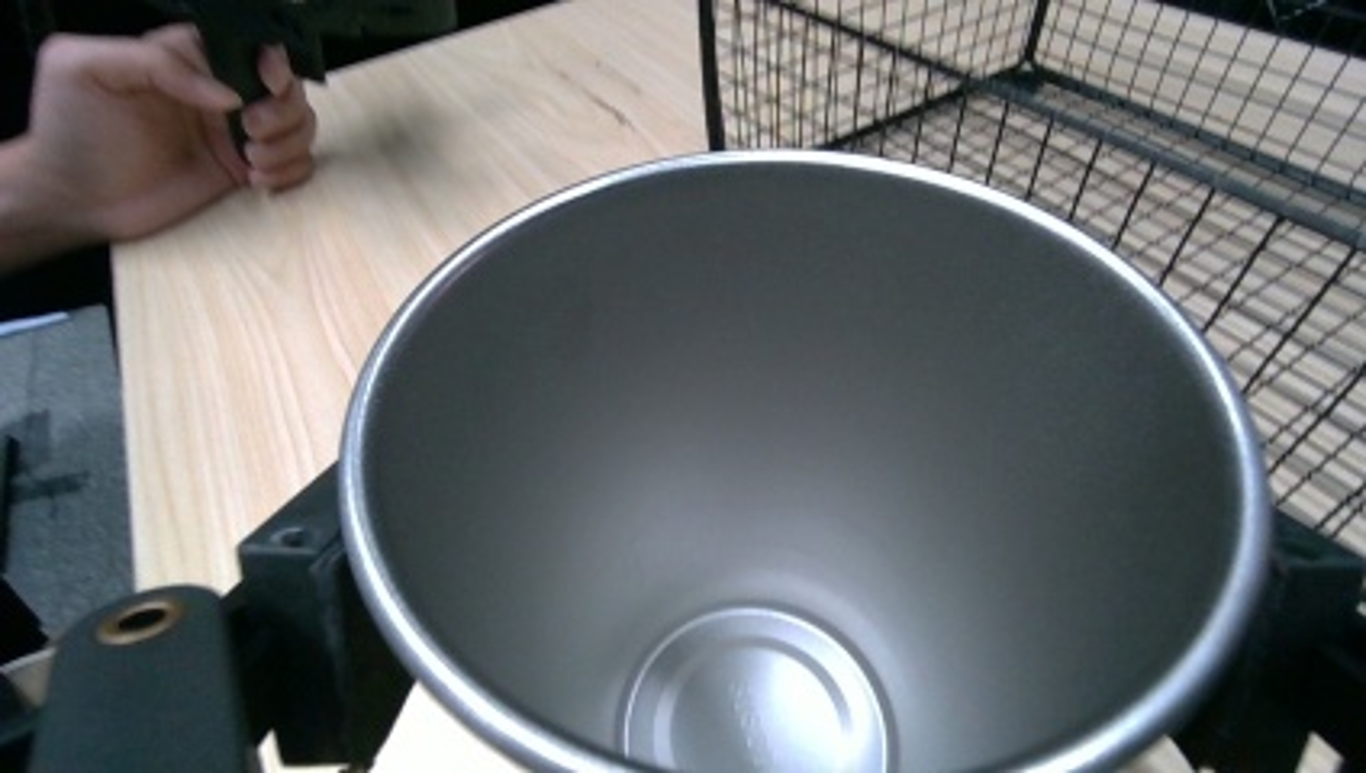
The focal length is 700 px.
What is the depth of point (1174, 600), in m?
0.06
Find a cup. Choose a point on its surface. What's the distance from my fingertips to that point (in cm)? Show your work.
Where the fingertips would meet: at (737, 427), depth ≈ 11.2 cm
Cup: at (807, 449), depth ≈ 11.5 cm
Forward = object depth - fingertip depth = 11.5 - 11.2 = 0.3 cm
Right of the fingertips ≈ 1.2 cm
Down from the fingertips ≈ 0.4 cm
Straight-line distance = √(forward² + right² + down²) = √(0.3² + 1.2² + 0.4²) = 1.3 cm
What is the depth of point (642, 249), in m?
0.09
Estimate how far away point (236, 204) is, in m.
0.36
